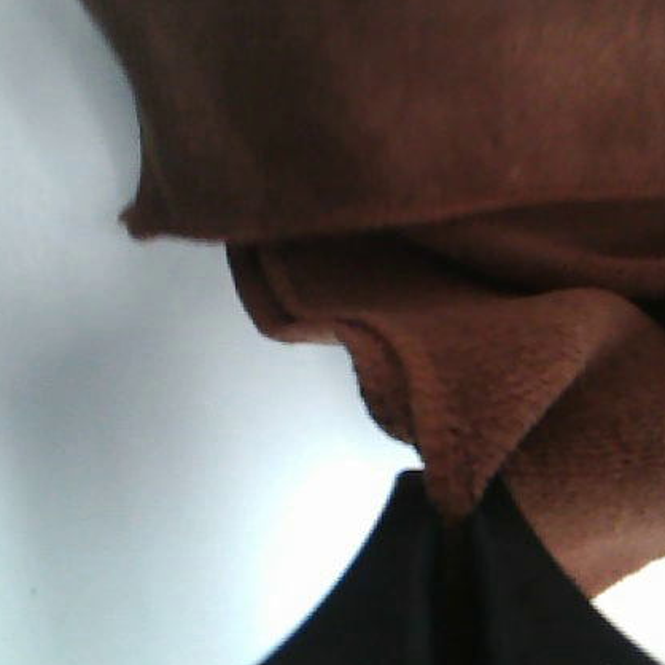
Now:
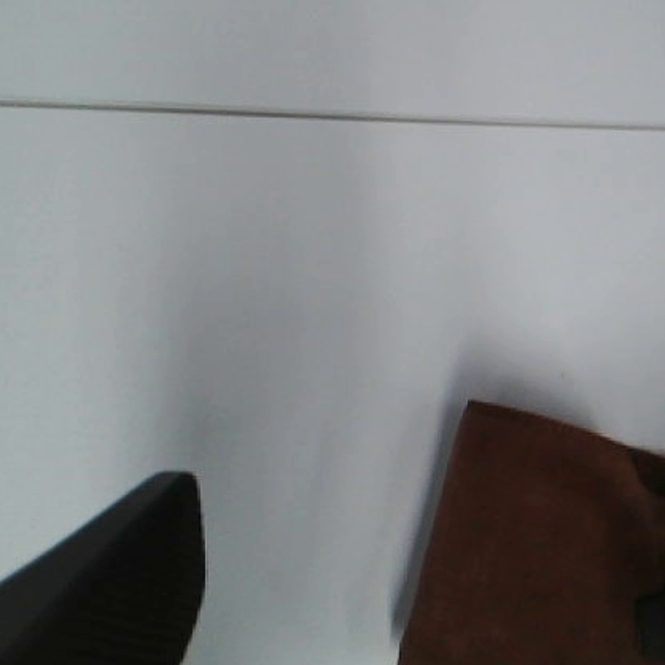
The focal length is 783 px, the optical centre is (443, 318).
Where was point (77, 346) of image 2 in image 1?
out of view
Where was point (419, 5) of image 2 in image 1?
out of view
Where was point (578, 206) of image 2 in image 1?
out of view
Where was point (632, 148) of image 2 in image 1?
out of view
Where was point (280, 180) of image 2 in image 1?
out of view
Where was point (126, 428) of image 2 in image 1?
out of view
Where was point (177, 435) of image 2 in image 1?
out of view
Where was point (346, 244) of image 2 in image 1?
out of view
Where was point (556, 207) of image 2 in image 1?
out of view
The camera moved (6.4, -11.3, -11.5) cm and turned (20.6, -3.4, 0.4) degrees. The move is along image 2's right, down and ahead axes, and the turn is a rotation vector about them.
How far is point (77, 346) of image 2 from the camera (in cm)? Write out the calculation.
Same point in image 1: out of view, so can't triangulate
Depth by eye ≈ 30.6 cm
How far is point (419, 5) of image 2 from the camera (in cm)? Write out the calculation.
Same point in image 1: out of view, so can't triangulate
Depth by eye ≈ 37.0 cm
